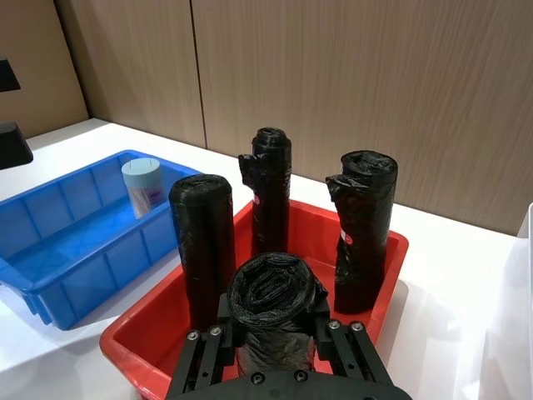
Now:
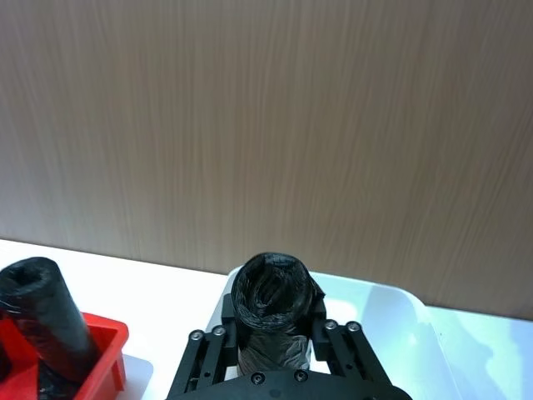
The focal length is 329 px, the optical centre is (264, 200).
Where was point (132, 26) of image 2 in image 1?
out of view
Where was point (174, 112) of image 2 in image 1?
[460, 35]
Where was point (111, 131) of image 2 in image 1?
[378, 58]
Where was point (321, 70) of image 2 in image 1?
out of view
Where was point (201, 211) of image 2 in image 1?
[454, 148]
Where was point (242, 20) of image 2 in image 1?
out of view
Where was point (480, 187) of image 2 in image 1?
out of view
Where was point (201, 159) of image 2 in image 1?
[476, 89]
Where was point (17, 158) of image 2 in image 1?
[277, 86]
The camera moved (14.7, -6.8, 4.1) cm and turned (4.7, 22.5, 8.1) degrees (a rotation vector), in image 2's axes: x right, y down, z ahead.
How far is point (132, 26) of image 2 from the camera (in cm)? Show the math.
Same point in image 1: out of view, so can't triangulate
Estimated depth ~ 36.2 cm
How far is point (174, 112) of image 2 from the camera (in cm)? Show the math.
Same point in image 1: (460, 35)
Lens distortion: small
Without the rotation = (460, 35) rotated by (-4.7, -22.5, -8.1) degrees = (290, 71)
Shift in x = 290 - 174 = 116 px
Pixels from centre = 290 - 264 = 26 px
Depth = (focal length * move right - pixels from centre * move ahead) / shift = (329 * 14.7 - 26 * 4.1) / 116 = (4836.3 - 106.6) / 116 = 4729.7 / 116 = 40.8 cm
